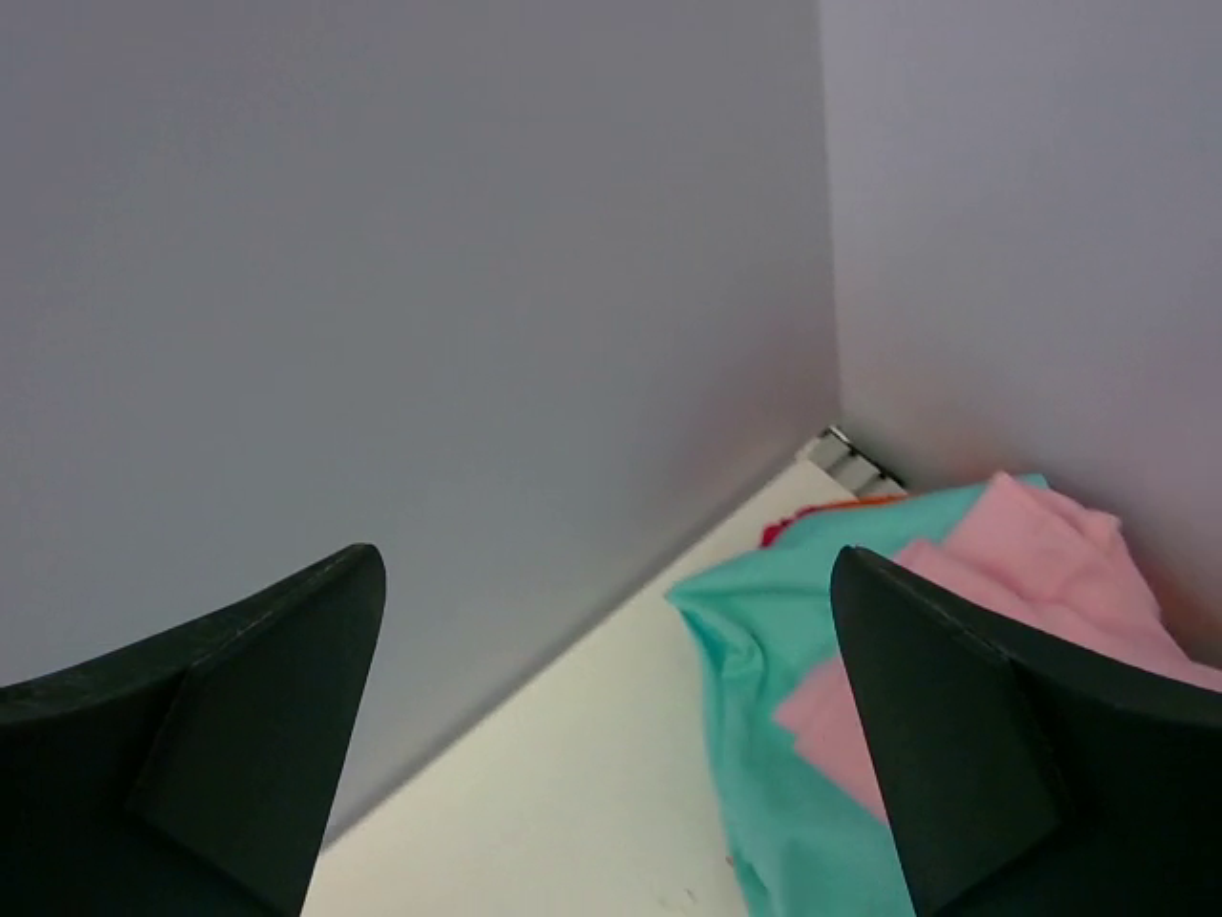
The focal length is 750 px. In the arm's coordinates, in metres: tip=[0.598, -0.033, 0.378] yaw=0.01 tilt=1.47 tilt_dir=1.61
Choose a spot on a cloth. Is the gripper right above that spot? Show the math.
Cloth: at (812, 854)
Where the gripper would land: (776, 806)
Gap right in the image ≈ 0.016 m
Gap up in the image ≈ -0.024 m
Image right, in the arm's axes = (cos(yaw), sin(yaw)) = (cos(0.01), sin(0.01)) = (1.000, 0.010)
Image up, in the arm's axes = (-sin(yaw), cos(yaw)) = (-0.010, 1.000)
Move = gap right × image right + gap up × image up = 0.016 × (1.000, 0.010) + (-0.024) × (-0.010, 1.000) = (0.016, -0.024) m
Goal = tip + move = (0.598, -0.033) + (0.016, -0.024) = (0.614, -0.057) m
Length of the move = √(0.016² + (-0.024)²) = 0.029 m
Lined up (within 0.02 m)? 0.029 ≥ 0.02, so no
